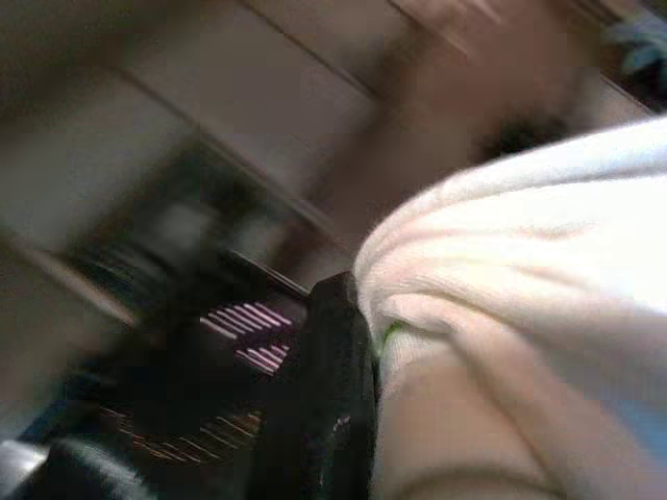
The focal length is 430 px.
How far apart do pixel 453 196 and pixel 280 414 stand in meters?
0.047

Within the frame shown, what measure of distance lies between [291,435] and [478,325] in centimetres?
3.1

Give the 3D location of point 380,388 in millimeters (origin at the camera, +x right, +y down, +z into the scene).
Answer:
(7, 22, 69)

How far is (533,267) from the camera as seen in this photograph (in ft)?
0.204

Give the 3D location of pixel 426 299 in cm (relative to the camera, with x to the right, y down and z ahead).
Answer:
(1.5, 0.8, 6.9)

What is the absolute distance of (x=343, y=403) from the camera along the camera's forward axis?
2.36 inches

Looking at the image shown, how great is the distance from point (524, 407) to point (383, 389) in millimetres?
21

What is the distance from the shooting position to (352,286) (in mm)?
77

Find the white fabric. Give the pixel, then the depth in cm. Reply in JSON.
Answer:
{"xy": [521, 314], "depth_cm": 6.0}

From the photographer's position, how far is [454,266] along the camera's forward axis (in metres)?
0.068

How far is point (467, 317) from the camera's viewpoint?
0.208 feet

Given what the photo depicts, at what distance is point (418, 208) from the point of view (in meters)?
0.082

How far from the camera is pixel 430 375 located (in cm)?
6.4

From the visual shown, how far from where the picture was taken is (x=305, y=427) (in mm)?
59

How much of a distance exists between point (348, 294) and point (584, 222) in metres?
0.039
